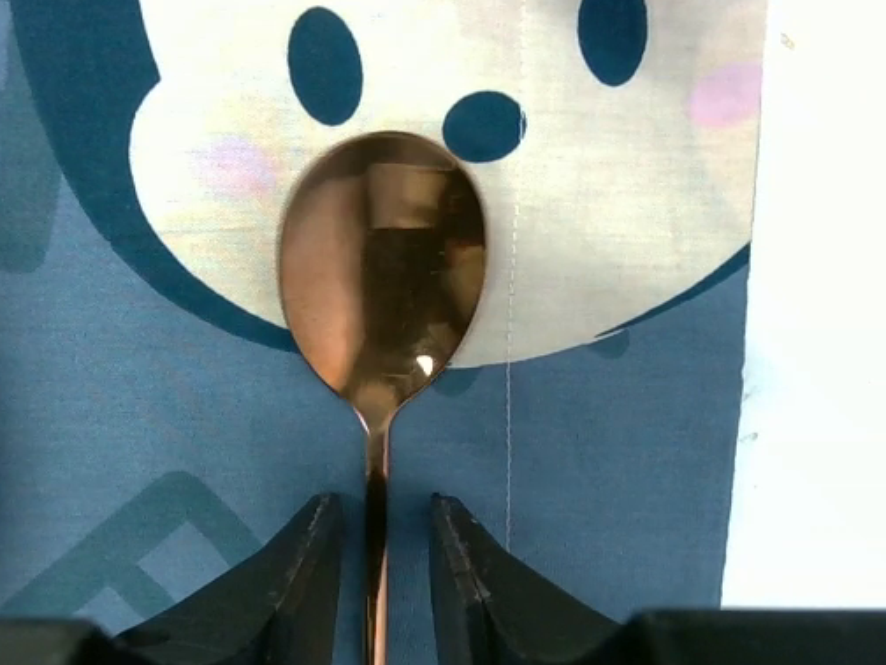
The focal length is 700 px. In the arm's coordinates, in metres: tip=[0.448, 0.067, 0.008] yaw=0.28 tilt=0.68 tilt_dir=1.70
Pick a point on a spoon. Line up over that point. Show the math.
Spoon: pixel (384, 255)
Spot straight below the gripper: (382, 507)
Offset right in the image ≈ -0.001 m
Offset up in the image ≈ 0.052 m
Image right, in the arm's axes = (cos(yaw), sin(yaw)) = (cos(0.28), sin(0.28)) = (0.961, 0.276)
Image up, in the arm's axes = (-sin(yaw), cos(yaw)) = (-0.276, 0.961)
Move = offset right × image right + offset up × image up = -0.001 × (0.961, 0.276) + 0.052 × (-0.276, 0.961) = (-0.015, 0.050) m
Target = tip + move = (0.448, 0.067) + (-0.015, 0.050) = (0.433, 0.117) m
Distance to move = √((-0.015)² + 0.050²) = 0.052 m
Already lined up (within 0.02 m)? 0.052 ≥ 0.02, so no
